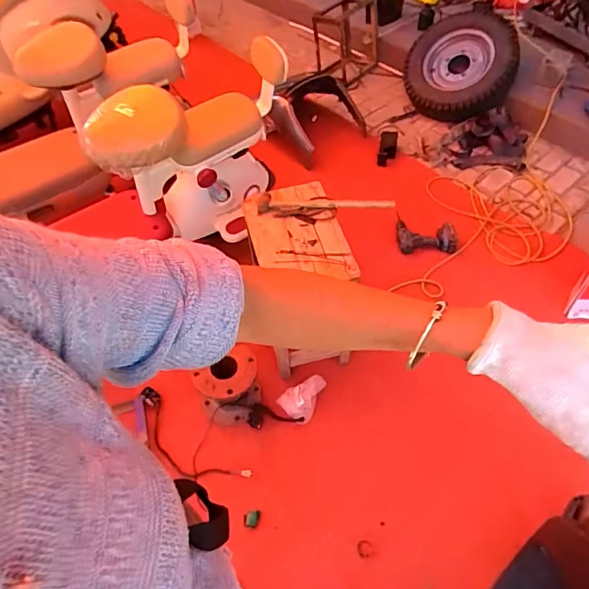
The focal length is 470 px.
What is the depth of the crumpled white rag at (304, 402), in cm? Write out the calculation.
Endpoints: (315, 374), (295, 419)
Real size ≈ 15.4 cm
Size in the image = √((315 − 295)² + (419 − 374)²) = 49 px
Depth = focal length × real size ÷ size in the image = 470 × 15.4 ÷ 49 = 147.7 cm
